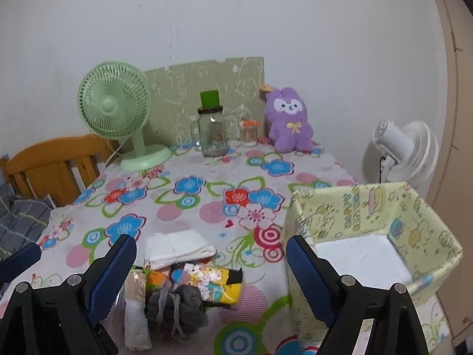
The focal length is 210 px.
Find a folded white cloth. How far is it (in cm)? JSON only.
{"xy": [178, 246], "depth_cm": 26.4}
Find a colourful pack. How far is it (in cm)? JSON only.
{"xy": [209, 282], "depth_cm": 21.7}
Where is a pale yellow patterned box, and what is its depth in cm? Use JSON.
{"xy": [373, 215], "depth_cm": 22.0}
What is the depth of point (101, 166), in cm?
78.6
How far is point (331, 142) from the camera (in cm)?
68.5
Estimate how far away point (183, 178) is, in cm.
50.0
